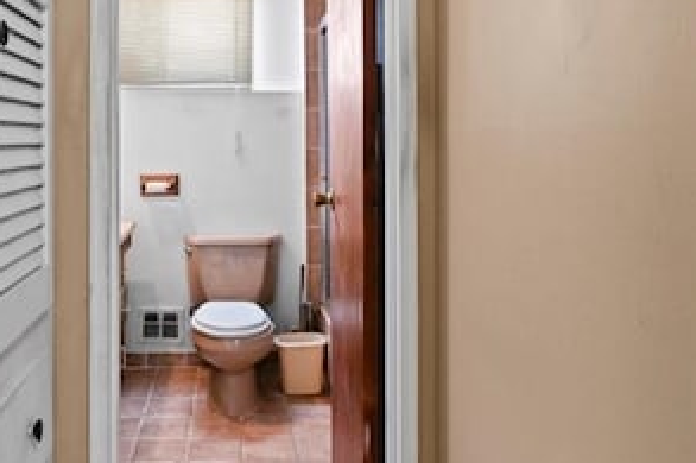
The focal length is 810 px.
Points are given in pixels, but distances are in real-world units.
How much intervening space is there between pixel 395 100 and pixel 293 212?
9.12 ft

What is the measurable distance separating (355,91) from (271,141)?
2.41m

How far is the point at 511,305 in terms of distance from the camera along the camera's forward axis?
4.23ft

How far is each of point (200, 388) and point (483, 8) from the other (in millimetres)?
3089

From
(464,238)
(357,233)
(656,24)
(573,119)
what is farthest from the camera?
(357,233)

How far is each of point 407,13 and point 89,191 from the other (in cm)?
75

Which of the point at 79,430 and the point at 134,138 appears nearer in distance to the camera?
the point at 79,430

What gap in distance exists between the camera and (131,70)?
421cm

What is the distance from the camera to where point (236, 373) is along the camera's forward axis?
12.3 feet

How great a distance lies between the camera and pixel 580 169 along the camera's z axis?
1.03m

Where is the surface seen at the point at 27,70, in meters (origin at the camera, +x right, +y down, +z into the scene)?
(-0.57, -0.29, 1.37)

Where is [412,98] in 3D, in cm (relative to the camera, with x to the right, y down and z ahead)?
(13, -27, 168)

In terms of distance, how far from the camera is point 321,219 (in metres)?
4.19

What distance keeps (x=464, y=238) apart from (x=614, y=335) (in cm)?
59

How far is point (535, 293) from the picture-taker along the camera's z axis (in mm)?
1188

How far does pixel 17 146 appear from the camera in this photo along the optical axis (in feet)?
4.29

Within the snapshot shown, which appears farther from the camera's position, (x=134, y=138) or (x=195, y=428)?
(x=134, y=138)

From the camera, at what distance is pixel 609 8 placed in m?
0.93

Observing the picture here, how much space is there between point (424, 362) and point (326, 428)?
199cm

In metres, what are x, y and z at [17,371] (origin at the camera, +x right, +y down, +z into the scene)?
(-0.57, 0.24, 1.36)

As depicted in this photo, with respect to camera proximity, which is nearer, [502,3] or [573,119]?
[573,119]

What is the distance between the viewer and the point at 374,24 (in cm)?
186

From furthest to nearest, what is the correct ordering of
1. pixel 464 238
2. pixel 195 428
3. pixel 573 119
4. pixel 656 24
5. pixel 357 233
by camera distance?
pixel 195 428 → pixel 357 233 → pixel 464 238 → pixel 573 119 → pixel 656 24
